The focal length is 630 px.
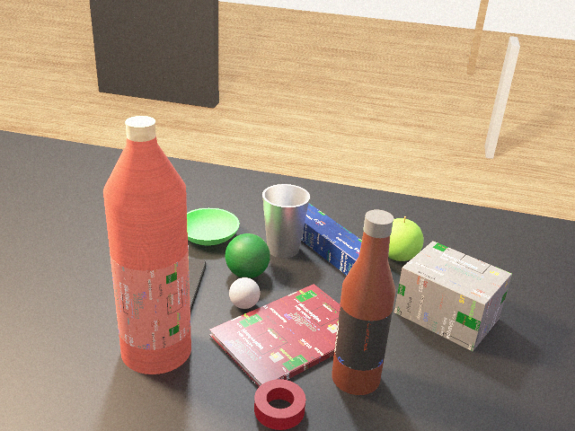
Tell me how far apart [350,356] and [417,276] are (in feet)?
0.56

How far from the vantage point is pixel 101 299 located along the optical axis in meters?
0.89

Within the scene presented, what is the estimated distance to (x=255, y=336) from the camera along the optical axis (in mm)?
823

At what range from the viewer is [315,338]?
82.4 cm

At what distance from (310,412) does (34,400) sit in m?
0.32

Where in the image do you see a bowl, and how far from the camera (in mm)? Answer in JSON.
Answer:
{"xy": [211, 225], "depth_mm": 1060}

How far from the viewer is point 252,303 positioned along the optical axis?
2.851 feet

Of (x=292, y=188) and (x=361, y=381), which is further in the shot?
(x=292, y=188)

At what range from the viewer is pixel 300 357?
0.79 m

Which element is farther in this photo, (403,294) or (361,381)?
(403,294)

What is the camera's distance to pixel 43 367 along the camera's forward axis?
0.77 metres

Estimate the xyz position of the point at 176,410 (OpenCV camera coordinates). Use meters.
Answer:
(-0.127, 0.223, 0.722)

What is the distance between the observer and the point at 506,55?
107.38 inches

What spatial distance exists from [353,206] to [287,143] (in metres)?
1.77

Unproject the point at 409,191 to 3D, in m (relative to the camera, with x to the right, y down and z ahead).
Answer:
(0.489, -0.096, 2.542)

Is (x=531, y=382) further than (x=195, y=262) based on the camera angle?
No

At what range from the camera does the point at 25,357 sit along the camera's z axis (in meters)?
0.78

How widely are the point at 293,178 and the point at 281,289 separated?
359 mm

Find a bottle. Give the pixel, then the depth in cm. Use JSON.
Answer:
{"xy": [366, 311], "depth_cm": 69.2}
